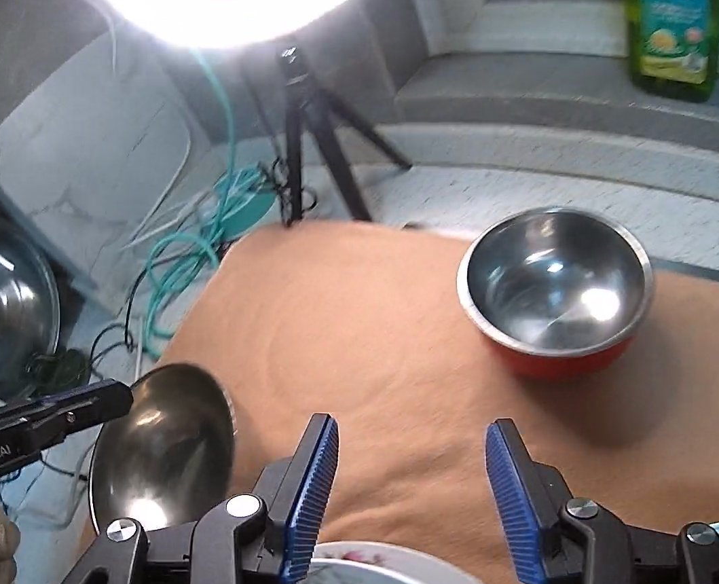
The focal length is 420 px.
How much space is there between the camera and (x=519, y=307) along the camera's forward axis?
0.811 ft

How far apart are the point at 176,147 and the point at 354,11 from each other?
36.7cm

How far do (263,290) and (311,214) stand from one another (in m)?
0.136

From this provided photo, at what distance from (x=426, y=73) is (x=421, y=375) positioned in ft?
1.154

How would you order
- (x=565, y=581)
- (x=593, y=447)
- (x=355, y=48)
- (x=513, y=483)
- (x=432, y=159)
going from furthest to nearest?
1. (x=432, y=159)
2. (x=355, y=48)
3. (x=593, y=447)
4. (x=513, y=483)
5. (x=565, y=581)

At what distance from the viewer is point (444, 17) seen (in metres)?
0.418

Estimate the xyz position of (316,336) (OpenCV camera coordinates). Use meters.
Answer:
(-0.033, 0.034, 0.320)

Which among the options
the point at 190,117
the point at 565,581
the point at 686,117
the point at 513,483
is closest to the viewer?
the point at 565,581

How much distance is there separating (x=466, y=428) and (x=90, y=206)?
544 millimetres

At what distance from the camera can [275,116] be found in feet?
1.731

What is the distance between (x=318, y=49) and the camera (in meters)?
0.401

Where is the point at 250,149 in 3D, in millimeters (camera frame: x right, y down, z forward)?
(-167, -215, 591)

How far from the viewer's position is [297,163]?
0.390 metres

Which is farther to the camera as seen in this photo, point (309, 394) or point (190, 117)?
point (190, 117)

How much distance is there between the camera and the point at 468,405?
24.1 cm

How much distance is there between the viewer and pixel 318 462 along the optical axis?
0.094 meters

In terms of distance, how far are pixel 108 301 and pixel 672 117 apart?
2.291 ft

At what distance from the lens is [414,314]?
11.73 inches

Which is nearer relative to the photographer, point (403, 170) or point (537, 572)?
point (537, 572)

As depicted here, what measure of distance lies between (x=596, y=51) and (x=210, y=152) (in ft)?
1.874

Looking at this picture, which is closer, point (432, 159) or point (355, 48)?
point (355, 48)

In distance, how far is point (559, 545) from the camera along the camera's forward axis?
62 mm

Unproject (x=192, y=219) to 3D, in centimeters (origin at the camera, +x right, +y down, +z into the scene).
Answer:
(-21.3, -9.4, 49.8)
